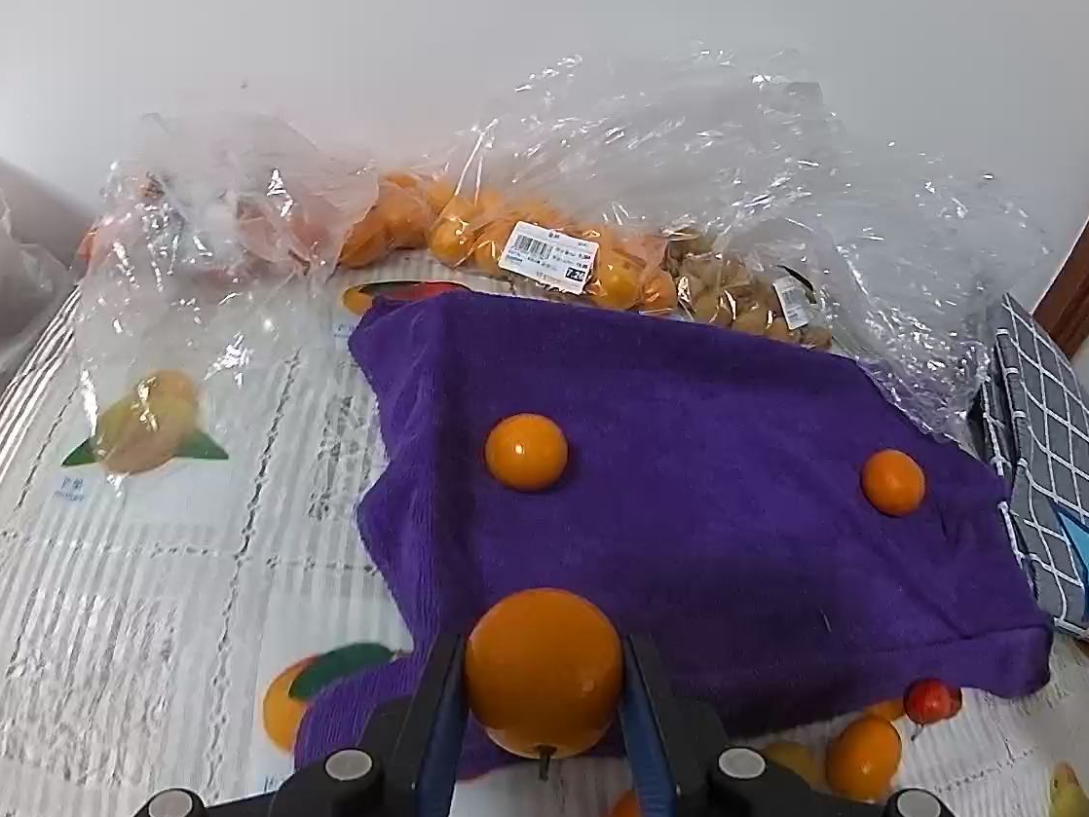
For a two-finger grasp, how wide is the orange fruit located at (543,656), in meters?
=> 0.029 meters
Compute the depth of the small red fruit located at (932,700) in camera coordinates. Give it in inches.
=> 8.9 inches
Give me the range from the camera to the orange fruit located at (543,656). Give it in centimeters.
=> 10.6 centimeters
